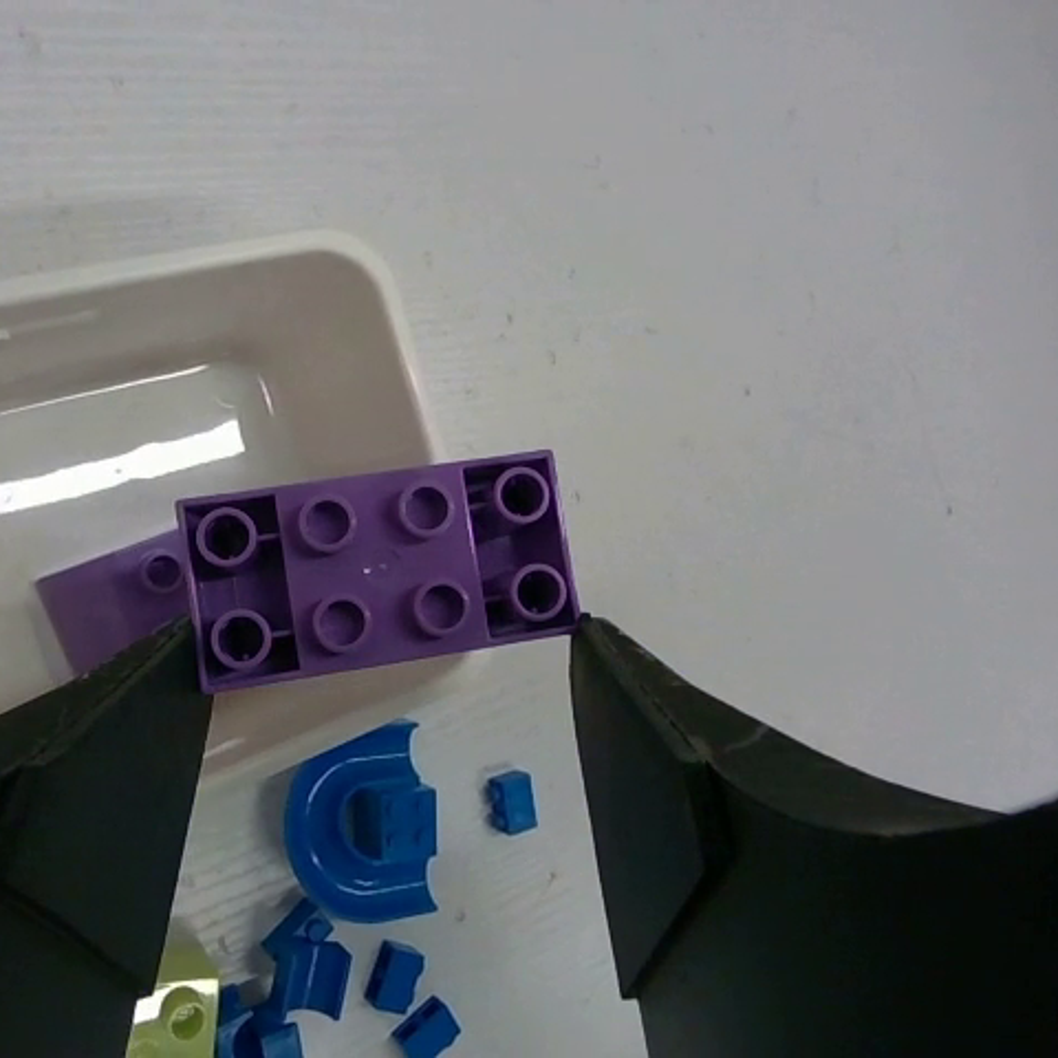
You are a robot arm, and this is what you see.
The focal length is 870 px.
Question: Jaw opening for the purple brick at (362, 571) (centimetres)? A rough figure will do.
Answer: A grasp on the purple brick at (362, 571) requires a jaw opening of about 3 cm.

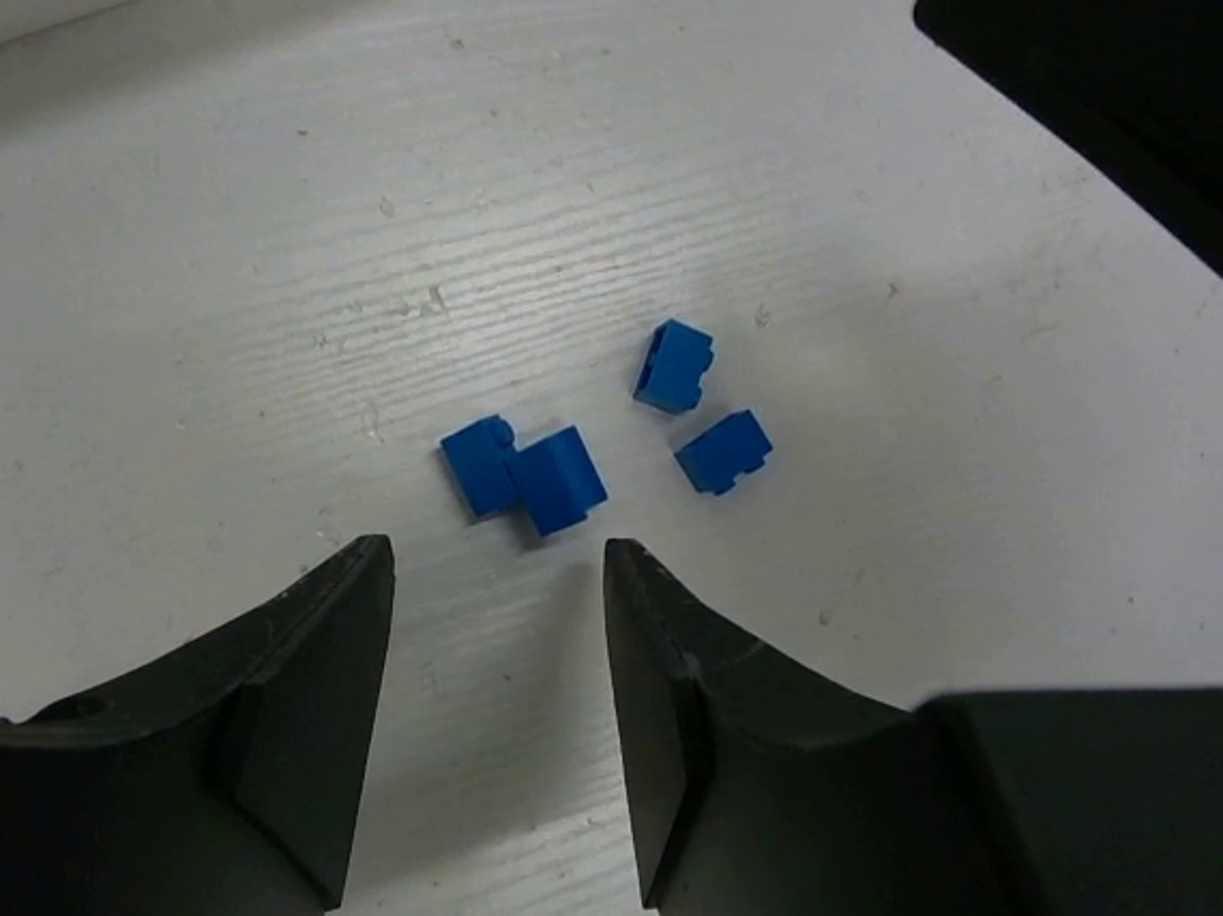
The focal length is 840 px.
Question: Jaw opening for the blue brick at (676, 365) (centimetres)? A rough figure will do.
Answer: A grasp on the blue brick at (676, 365) requires a jaw opening of about 1 cm.

